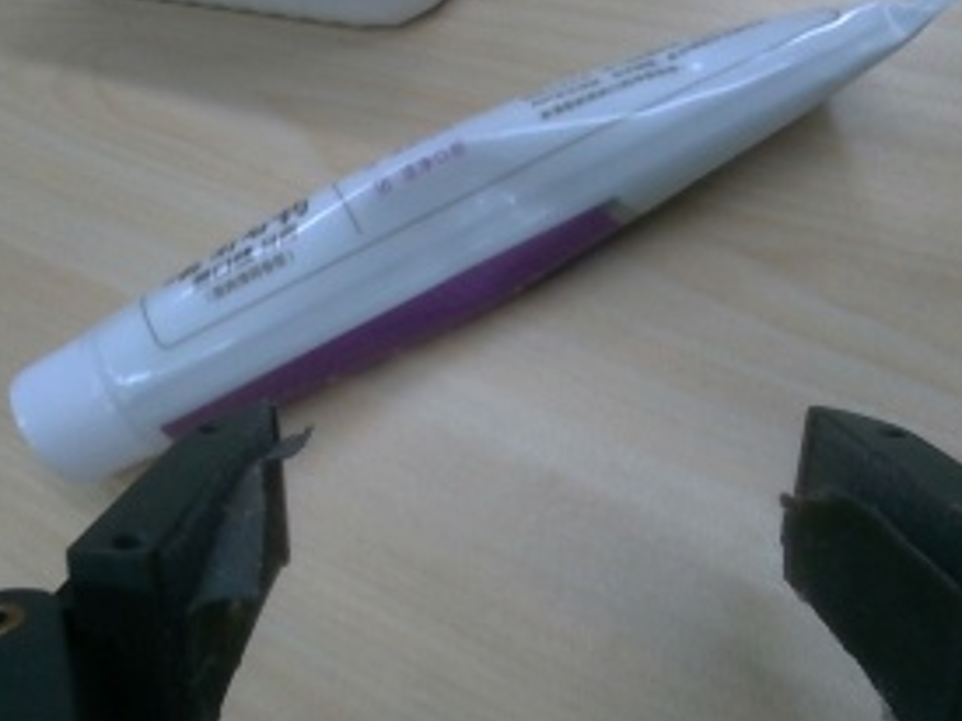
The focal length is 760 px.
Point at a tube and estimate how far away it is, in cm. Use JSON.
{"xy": [463, 243], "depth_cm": 15.3}
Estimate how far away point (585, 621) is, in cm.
13.6
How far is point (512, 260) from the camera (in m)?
0.16
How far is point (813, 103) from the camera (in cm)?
15.4
